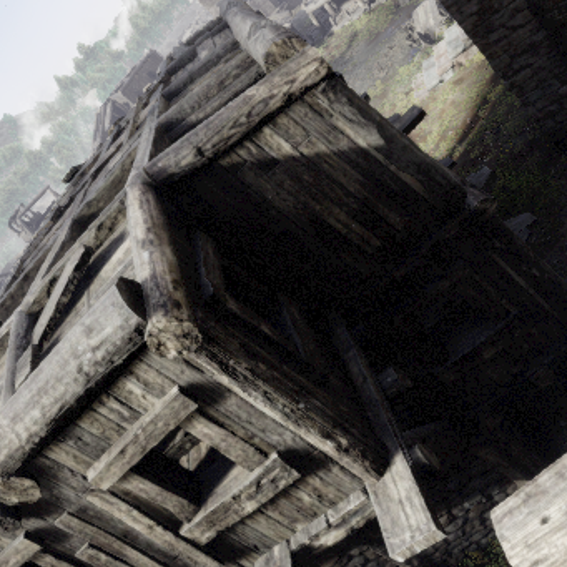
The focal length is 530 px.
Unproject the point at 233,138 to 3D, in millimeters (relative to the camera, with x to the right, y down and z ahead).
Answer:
(-587, -1630, 5809)

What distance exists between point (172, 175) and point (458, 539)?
25.2ft

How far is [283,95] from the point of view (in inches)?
222

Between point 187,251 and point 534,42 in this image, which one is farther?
point 534,42

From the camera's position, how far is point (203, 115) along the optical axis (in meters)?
7.46

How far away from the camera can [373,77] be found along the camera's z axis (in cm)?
2893

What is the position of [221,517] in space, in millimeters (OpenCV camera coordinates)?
(-631, 2228, 5245)

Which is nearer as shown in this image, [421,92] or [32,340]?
[32,340]

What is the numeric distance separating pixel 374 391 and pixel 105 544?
124 inches

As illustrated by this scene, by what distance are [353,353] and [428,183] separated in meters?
2.17

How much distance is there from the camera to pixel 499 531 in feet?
9.20

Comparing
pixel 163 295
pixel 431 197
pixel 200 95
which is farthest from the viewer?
pixel 200 95

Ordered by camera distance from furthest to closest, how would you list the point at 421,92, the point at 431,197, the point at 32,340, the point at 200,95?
the point at 421,92 → the point at 200,95 → the point at 431,197 → the point at 32,340

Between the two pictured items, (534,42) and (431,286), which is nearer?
(431,286)

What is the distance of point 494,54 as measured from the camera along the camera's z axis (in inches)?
534

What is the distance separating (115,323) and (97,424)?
44.4 inches

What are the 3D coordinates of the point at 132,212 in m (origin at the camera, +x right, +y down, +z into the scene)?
(-1.62, -0.76, 5.40)

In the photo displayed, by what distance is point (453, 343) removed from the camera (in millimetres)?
7927

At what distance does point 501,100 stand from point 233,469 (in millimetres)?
17881

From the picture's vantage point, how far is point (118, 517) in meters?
5.18

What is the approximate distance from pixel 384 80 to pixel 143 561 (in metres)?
26.6

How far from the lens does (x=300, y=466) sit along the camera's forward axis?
513cm

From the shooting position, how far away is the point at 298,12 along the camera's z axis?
48322 millimetres
